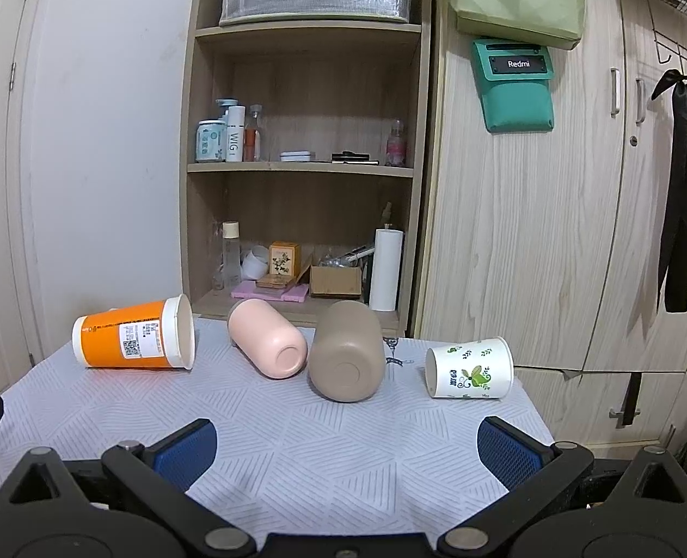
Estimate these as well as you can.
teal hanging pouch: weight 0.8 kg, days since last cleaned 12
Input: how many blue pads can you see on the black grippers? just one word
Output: two
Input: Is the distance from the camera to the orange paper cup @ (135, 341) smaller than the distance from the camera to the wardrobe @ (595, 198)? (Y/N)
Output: Y
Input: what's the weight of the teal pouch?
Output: 0.8 kg
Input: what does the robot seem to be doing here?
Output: handling tipped-over cups
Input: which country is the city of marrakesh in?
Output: morocco
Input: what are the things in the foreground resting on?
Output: a table with a pale patterned cloth
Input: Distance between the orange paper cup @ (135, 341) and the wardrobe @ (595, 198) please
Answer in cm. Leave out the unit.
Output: 78.2
